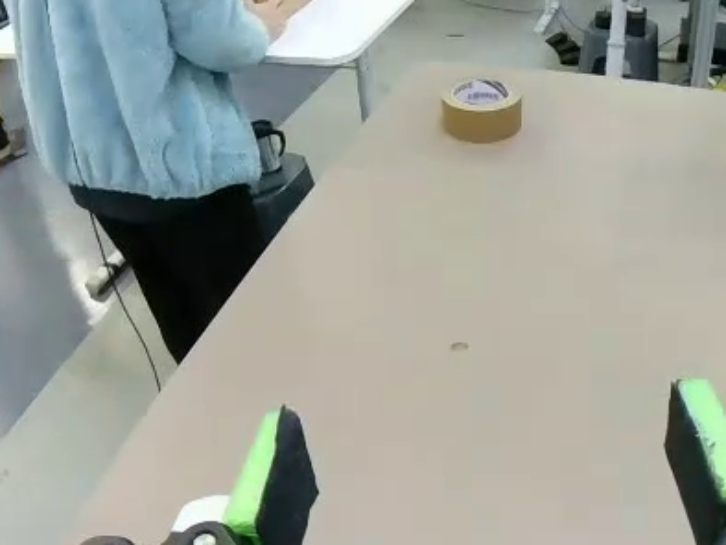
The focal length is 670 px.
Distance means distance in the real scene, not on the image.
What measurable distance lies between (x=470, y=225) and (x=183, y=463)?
390 millimetres

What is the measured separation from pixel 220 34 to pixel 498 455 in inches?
23.70

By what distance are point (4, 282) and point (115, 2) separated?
5.735ft

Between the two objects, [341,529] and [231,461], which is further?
[231,461]

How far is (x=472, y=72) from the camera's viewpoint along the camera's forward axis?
0.995 m

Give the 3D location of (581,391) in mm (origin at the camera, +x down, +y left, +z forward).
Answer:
(102, -182, 536)

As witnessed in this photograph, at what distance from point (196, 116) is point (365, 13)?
2.028ft

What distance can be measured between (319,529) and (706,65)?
7.655 ft

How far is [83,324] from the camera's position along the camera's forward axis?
6.363ft

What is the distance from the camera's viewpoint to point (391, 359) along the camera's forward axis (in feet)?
1.932

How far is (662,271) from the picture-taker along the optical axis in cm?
62.7

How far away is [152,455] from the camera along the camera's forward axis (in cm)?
53.6

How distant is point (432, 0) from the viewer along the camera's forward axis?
3933mm

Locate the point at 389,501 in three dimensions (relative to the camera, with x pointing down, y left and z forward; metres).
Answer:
(0.174, -0.017, 0.487)

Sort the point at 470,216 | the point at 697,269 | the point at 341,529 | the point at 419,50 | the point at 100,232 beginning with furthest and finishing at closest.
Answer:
the point at 419,50
the point at 100,232
the point at 470,216
the point at 697,269
the point at 341,529

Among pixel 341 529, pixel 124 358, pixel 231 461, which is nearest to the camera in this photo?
pixel 341 529

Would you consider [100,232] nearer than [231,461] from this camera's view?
No

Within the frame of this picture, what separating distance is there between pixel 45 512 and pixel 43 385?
1.404 feet

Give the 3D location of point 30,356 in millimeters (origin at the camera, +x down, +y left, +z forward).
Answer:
(266, 1014, 1856)

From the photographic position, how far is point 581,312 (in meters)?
0.603

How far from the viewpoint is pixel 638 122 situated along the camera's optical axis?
0.848m

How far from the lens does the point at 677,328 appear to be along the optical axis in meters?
0.569

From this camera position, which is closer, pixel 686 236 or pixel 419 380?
pixel 419 380
